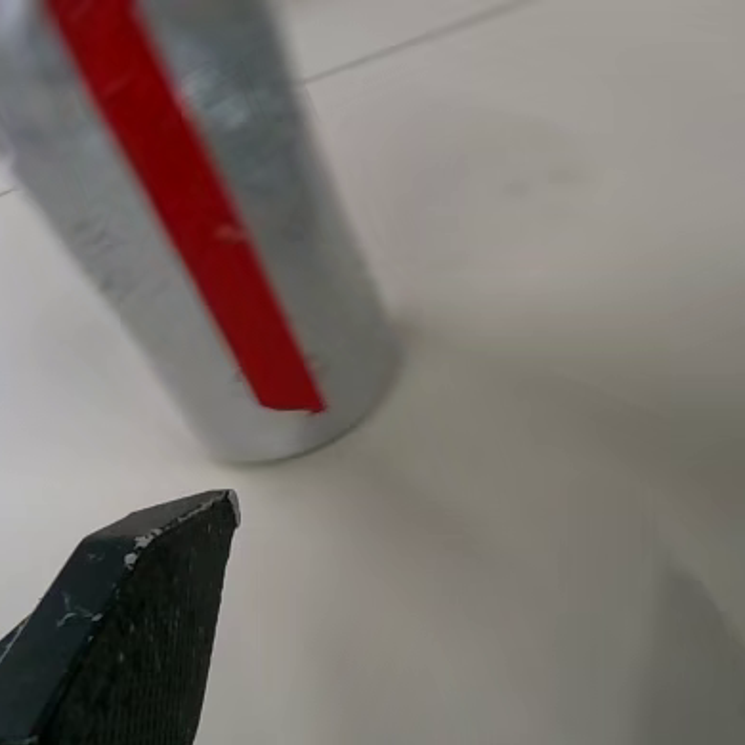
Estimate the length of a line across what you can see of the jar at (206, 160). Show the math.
True span ~ 4.2 cm
Edge pixels: (75, 255), (297, 96)
Apparent span = sqrt((297 - 75)**2 + (255 - 96)**2) = 273 px
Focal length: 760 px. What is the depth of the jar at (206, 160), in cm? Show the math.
Depth = focal length * true span / apparent span = 760 * 4.2 / 273 = 11.7 cm
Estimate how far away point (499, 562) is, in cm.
11.9
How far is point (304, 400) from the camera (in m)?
0.138
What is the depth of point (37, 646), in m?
0.062
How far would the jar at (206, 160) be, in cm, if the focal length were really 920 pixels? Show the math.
Depth = focal length * true span / apparent span = 920 * 4.2 / 273 = 14.2 cm
